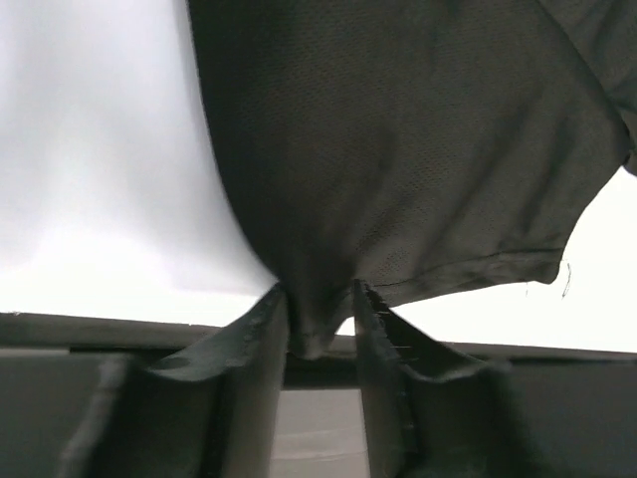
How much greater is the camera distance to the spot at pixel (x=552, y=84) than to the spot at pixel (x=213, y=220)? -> 0.9 in.
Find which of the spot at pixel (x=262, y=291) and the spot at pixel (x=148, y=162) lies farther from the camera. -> The spot at pixel (x=262, y=291).
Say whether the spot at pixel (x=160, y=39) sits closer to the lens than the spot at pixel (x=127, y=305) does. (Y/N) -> Y.
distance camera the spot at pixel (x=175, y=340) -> 5.6 in.
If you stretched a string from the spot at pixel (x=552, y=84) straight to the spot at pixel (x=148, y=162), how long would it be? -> 5.7 in.
